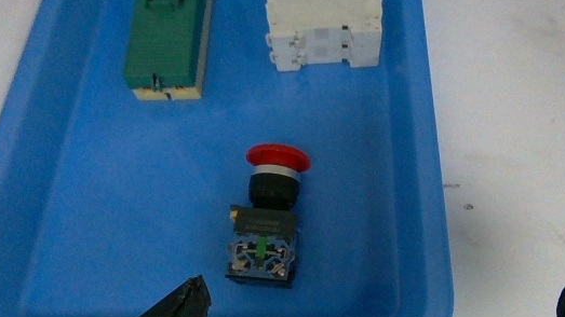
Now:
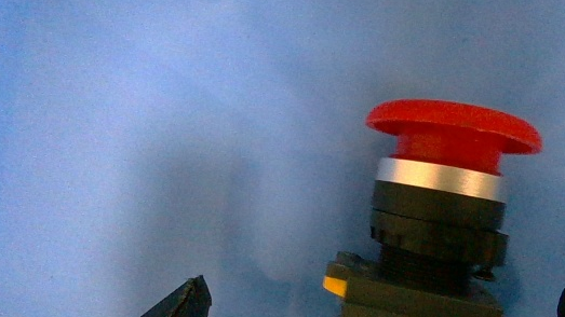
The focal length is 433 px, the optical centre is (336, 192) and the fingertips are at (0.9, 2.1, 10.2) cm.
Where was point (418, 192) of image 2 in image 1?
[264, 174]
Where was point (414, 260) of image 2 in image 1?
[264, 201]
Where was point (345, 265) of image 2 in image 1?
[236, 206]
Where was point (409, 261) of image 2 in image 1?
[262, 201]
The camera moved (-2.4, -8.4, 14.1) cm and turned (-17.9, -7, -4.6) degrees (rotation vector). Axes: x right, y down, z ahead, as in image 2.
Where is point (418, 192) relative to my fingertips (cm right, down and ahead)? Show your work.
Match in image 1: (264, 174)
Lens distortion: small
Corrected for the turn = (264, 174) rotated by (17.9, 7, 4.6) degrees = (322, 29)
Parallax in y = 29 - 192 = -163 px
Pixels from centre = 29 - 192 = -163 px
Depth = (focal length · move down - pixels from centre · move ahead) / parallax = (433 · (-8.4) - (-163) · 14.1) / (-163) = (-3637.2 - (-2298.3)) / (-163) = -1338.9 / (-163) = 8.2 cm
Right of the camera = (x - centre x) · depth / focal length = (418 - 336) · 8.2 / 433 = 1.6 cm
Down from the camera = (y - centre y) · depth / focal length = (192 - 192) · 8.2 / 433 = 0.0 cm
From the fingertips = (right, down, depth) - fingertips = (1.6, 0.0, 8.2) - (0.9, 2.1, 10.2) = (0.7, -2.1, -2.0) cm
Between the fingers? no
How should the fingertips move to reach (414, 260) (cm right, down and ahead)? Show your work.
Match in image 1: (264, 201)
Lens distortion: small
Corrected for the turn = (264, 201) rotated by (17.9, 7, 4.6) degrees = (321, 59)
Parallax in y = 59 - 260 = -201 px
Pixels from centre = 59 - 192 = -133 px
Depth = (focal length · move down - pixels from centre · move ahead) / parallax = (433 · (-8.4) - (-133) · 14.1) / (-201) = (-3637.2 - (-1875.3)) / (-201) = -1761.9 / (-201) = 8.8 cm
Right of the camera = (x - centre x) · depth / focal length = (414 - 336) · 8.8 / 433 = 1.6 cm
Down from the camera = (y - centre y) · depth / focal length = (260 - 192) · 8.8 / 433 = 1.4 cm
From the fingertips = (right, down, depth) - fingertips = (1.6, 1.4, 8.8) - (0.9, 2.1, 10.2) = (0.7, -0.7, -1.4) cm
Between the fingers? maybe
